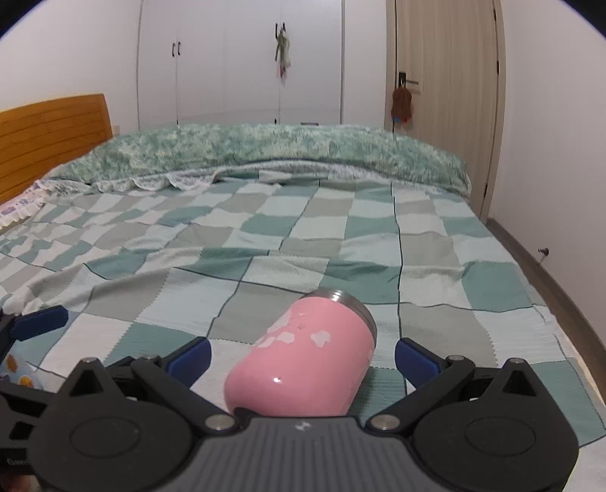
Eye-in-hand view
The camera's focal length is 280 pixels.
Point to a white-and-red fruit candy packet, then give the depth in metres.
I can't find the white-and-red fruit candy packet in this picture.
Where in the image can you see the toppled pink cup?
(307, 363)
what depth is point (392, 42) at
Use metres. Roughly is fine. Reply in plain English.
It's 1.36 m away.
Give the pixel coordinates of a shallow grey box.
I can't find the shallow grey box in this picture.
